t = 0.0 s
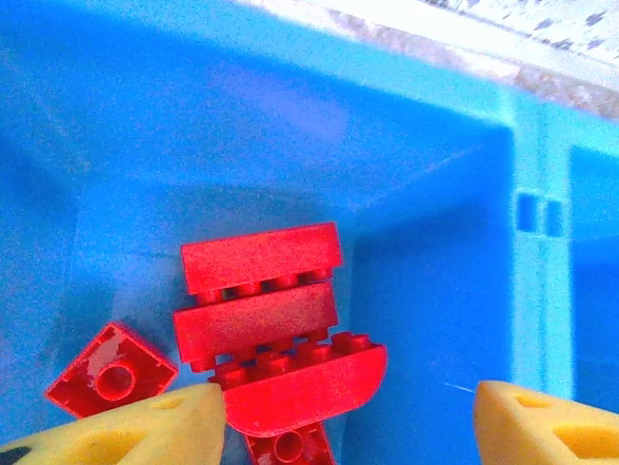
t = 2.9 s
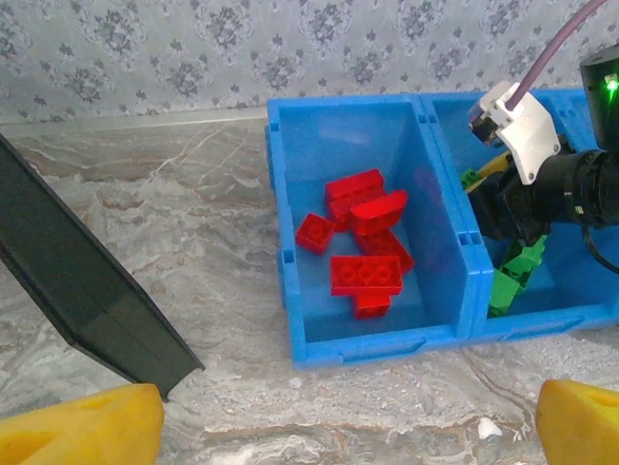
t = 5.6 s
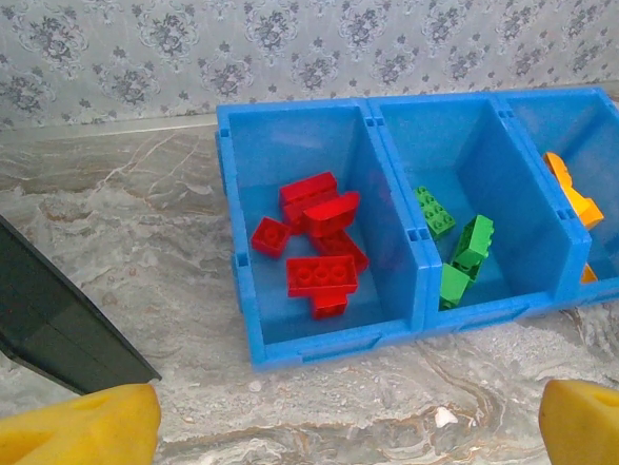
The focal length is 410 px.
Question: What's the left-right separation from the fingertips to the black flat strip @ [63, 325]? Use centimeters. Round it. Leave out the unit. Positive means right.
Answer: -16

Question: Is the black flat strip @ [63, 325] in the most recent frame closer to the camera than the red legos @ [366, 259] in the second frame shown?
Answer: Yes

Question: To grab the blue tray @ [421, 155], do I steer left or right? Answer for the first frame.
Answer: right

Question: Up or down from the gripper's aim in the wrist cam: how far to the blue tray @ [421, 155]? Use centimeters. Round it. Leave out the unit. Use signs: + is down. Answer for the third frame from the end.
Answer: -4

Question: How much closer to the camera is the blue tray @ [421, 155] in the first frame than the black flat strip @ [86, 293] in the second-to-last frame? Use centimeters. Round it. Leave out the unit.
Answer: 8

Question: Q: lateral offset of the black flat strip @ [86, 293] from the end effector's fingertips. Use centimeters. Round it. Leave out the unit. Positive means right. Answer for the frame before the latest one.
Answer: -14

